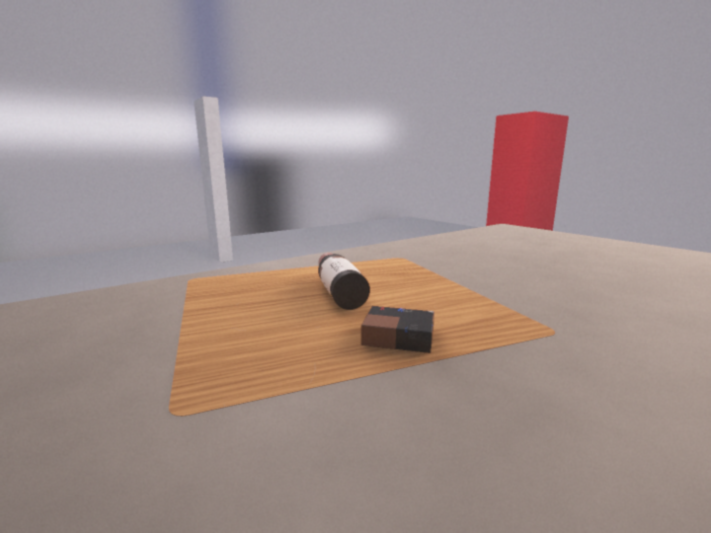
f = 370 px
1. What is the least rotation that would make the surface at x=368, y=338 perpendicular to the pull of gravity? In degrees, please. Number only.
90
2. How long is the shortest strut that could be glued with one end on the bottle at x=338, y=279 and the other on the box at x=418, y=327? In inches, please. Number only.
1.8
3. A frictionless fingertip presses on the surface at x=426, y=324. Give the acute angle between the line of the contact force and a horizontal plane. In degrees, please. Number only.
90
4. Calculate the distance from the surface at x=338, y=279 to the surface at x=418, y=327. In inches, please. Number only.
4.8
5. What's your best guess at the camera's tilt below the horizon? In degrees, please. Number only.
16
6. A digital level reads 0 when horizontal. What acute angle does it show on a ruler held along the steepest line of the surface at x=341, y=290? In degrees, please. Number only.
90
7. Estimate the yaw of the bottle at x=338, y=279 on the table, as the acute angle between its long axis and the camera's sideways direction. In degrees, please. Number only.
74
